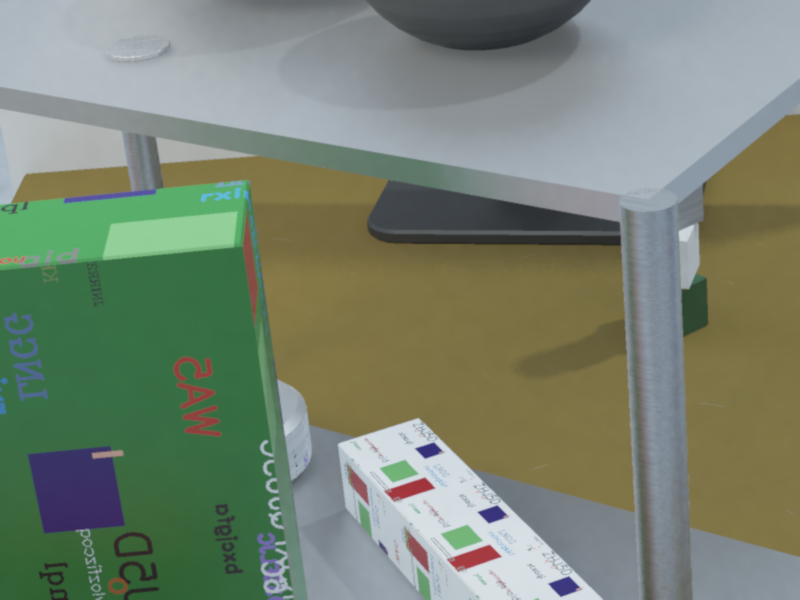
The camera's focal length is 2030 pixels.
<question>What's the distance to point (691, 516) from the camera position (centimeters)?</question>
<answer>101.9cm</answer>
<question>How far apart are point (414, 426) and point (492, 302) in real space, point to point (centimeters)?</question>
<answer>23.8cm</answer>
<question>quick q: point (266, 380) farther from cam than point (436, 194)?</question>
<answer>No</answer>
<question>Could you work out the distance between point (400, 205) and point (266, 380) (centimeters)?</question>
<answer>72.0cm</answer>
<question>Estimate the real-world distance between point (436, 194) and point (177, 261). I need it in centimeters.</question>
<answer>76.7cm</answer>
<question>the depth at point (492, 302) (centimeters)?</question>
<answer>125.3cm</answer>
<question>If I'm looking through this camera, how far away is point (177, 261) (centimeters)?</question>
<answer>62.7cm</answer>
